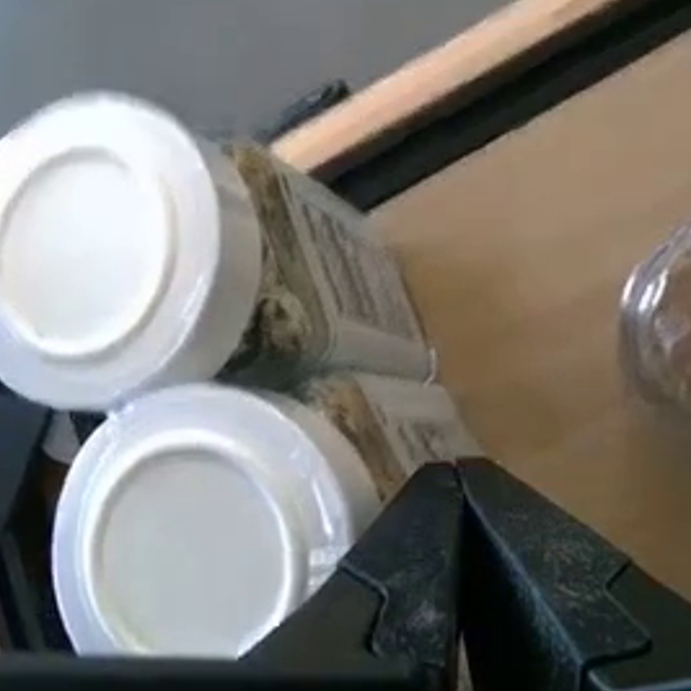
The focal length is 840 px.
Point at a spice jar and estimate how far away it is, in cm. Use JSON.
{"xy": [164, 267], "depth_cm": 11.1}
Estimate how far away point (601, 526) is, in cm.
19.2
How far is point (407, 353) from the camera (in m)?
0.178
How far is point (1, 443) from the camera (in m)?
0.275
